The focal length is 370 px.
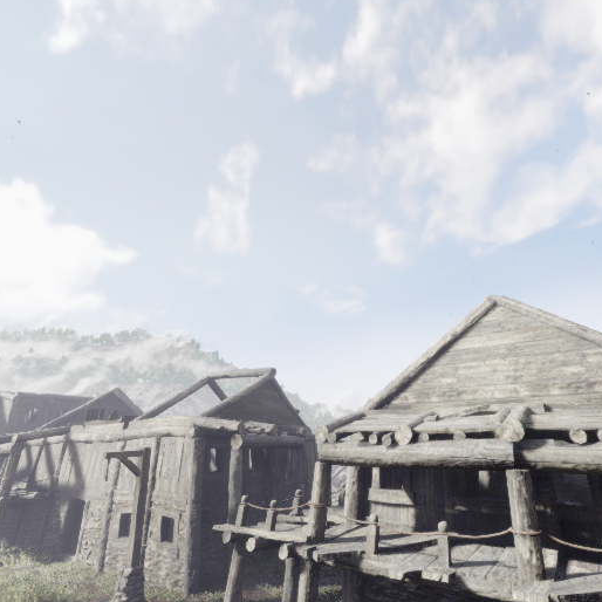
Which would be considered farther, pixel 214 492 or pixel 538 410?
pixel 214 492

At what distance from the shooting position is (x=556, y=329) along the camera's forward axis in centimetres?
919

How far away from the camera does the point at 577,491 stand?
1810cm

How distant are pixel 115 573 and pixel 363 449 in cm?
1258

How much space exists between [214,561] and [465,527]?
9.80m

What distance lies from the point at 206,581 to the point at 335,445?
8592mm

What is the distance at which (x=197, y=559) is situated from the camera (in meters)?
12.7

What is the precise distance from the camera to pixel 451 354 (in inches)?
418

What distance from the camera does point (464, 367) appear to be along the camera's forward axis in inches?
406

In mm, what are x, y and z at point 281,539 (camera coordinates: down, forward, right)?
(5818, 8747, -454)

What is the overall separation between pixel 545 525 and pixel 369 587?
475 centimetres

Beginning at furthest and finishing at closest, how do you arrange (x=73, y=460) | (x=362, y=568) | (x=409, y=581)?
(x=73, y=460) > (x=362, y=568) > (x=409, y=581)

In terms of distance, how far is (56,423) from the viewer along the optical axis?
23285mm

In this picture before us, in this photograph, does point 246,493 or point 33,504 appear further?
point 33,504

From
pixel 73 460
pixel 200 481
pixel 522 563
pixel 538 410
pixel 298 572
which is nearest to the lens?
pixel 522 563

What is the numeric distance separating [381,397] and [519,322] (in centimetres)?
444

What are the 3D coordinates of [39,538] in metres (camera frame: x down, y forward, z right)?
(11.33, 17.56, -12.35)

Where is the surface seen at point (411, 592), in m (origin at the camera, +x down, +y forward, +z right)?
(7.20, 8.68, 2.73)

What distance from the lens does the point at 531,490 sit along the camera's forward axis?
256 inches

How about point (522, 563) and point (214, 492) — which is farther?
point (214, 492)

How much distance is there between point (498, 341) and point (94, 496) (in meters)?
17.8

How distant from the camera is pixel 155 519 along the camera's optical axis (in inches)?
563

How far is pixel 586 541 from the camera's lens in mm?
7374
